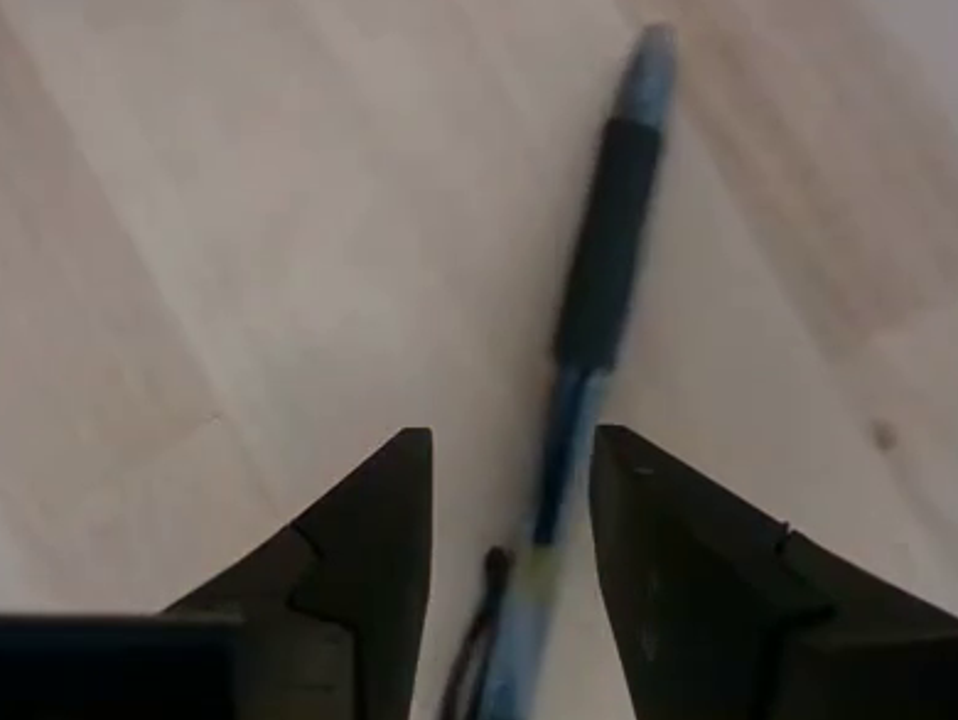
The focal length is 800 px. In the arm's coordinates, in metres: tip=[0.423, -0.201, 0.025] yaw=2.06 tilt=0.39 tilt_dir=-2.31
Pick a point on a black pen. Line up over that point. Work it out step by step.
Black pen: pixel (605, 244)
Spot straight below the gripper: (525, 442)
Error right in the image ≈ 0.013 m
Error up in the image ≈ 0.033 m
Image right, in the arm's axes = (cos(yaw), sin(yaw)) = (cos(2.06), sin(2.06)) = (-0.470, 0.883)
Image up, in the arm's axes = (-sin(yaw), cos(yaw)) = (-0.883, -0.470)
Move = error right × image right + error up × image up = 0.013 × (-0.470, 0.883) + 0.033 × (-0.883, -0.470) = (-0.035, -0.004) m
Target = tip + move = (0.423, -0.201) + (-0.035, -0.004) = (0.388, -0.205) m
Length of the move = √((-0.035)² + (-0.004)²) = 0.035 m
Already lined up (within 0.02 m)? 0.035 ≥ 0.02, so no
